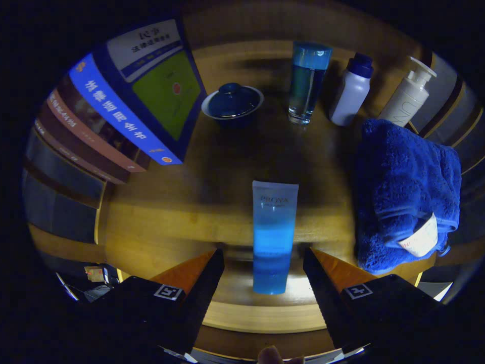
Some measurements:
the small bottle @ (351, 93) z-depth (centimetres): 13.0
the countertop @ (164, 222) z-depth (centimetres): 18.1
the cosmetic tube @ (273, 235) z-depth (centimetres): 13.9
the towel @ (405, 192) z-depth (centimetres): 7.9
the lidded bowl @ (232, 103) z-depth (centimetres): 16.9
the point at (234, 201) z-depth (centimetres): 17.9
